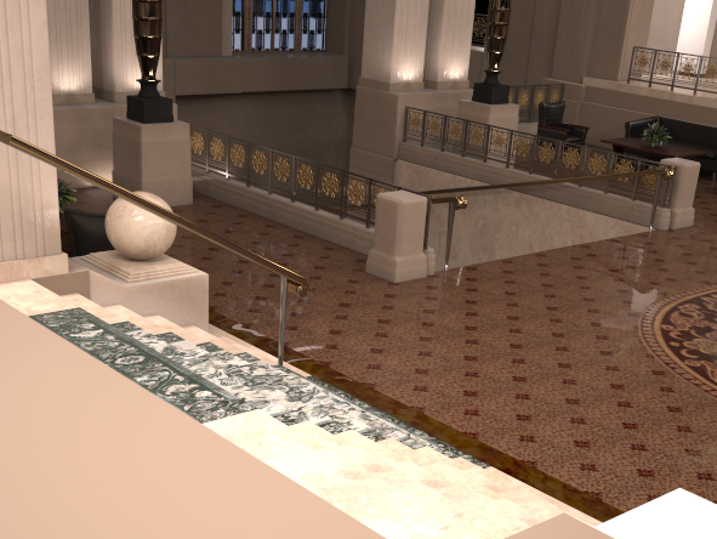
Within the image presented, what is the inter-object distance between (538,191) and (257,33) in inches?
432

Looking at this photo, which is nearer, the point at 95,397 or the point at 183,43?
the point at 95,397

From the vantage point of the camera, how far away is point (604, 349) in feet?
30.6

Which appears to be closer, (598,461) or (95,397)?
(95,397)

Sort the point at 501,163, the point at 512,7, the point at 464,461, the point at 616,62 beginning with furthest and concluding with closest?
the point at 512,7 > the point at 616,62 > the point at 501,163 > the point at 464,461

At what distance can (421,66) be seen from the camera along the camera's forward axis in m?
17.7

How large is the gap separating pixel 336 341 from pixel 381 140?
8.92 m

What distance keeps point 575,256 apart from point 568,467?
564 cm

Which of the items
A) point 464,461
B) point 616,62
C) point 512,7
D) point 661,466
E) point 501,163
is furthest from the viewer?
point 512,7

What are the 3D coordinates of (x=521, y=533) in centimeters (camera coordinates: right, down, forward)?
(65, 104, 416)

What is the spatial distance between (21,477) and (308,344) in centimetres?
472

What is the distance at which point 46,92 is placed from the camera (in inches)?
268

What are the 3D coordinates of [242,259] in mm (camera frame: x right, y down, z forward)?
(-1207, -94, 11310)

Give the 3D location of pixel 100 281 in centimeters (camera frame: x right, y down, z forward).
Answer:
(-173, 8, 730)

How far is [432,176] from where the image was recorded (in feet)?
55.3

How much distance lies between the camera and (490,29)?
16716mm

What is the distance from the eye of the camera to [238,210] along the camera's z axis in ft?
43.8

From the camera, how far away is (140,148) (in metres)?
12.9

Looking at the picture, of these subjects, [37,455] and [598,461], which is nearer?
[37,455]

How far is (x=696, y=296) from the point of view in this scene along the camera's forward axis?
1112cm

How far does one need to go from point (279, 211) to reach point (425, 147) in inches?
187

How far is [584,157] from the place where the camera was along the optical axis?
582 inches

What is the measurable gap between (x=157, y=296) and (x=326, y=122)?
1859 cm
